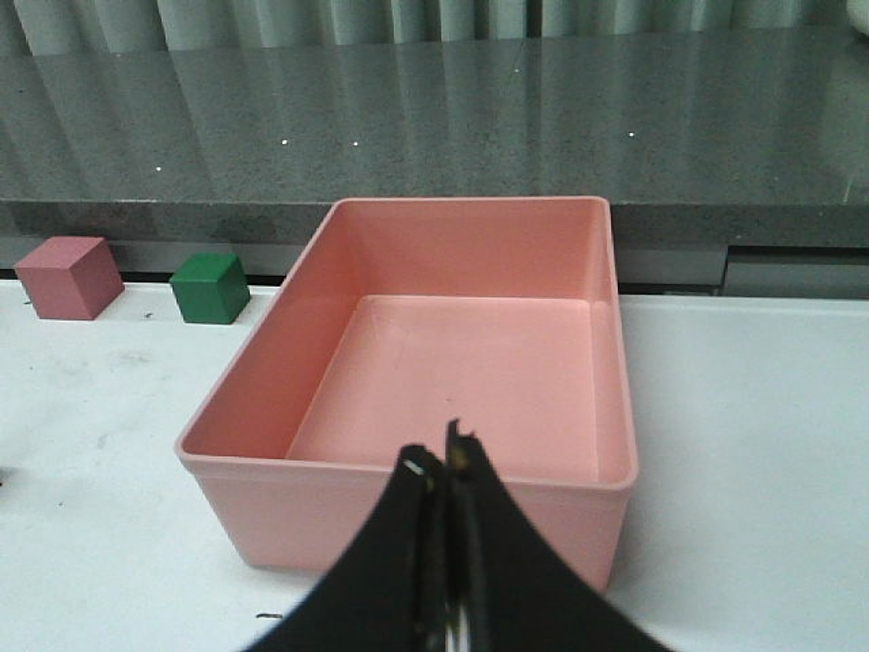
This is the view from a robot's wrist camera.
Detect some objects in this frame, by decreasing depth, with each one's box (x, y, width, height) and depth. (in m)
1. pink block: [15, 236, 109, 85], 0.634 m
2. green block: [170, 253, 80, 72], 0.611 m
3. pink plastic bin: [177, 197, 461, 391], 0.611 m

